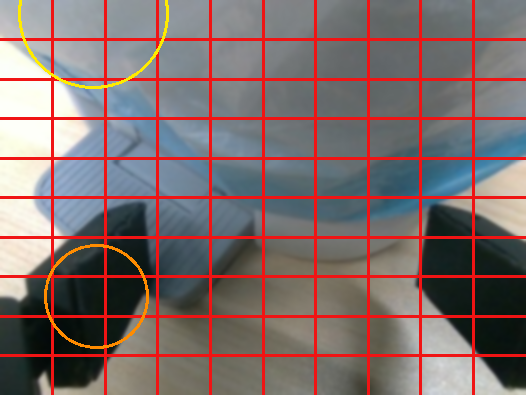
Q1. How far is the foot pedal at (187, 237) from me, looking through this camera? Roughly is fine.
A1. 9 cm

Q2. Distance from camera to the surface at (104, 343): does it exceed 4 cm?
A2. yes

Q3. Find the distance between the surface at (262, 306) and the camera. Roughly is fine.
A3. 11 cm

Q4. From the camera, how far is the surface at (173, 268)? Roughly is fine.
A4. 9 cm

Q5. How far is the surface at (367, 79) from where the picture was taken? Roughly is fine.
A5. 5 cm

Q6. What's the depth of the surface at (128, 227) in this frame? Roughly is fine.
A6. 8 cm

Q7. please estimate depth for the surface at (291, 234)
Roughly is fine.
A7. 11 cm

